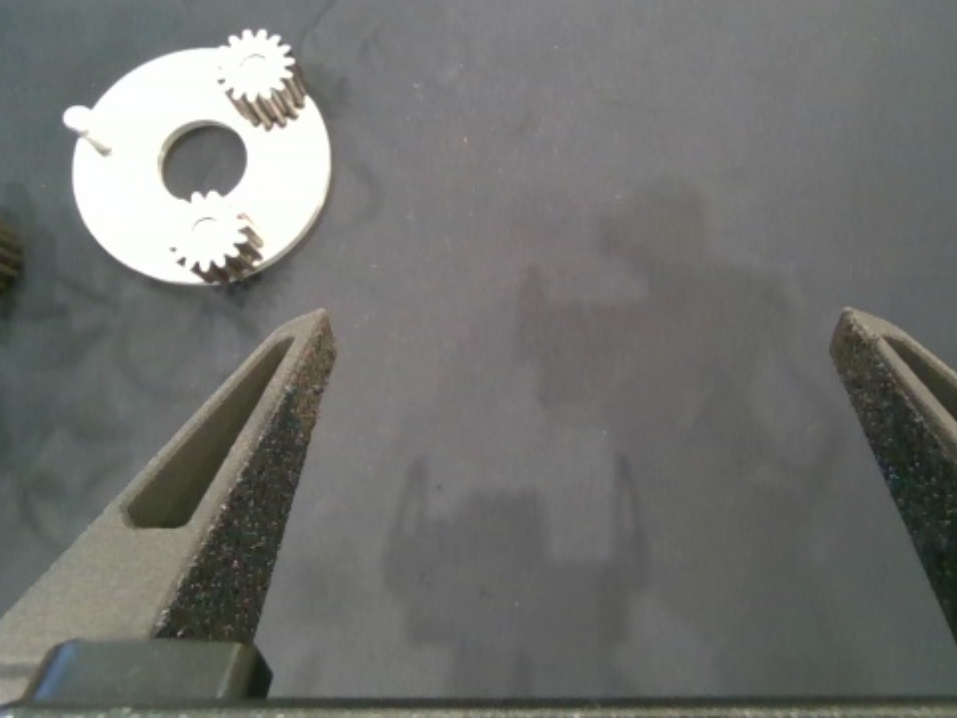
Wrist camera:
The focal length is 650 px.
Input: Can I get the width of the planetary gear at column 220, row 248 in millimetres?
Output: Approx. 39 mm.
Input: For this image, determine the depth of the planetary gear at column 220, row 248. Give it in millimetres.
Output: Approx. 330 mm.
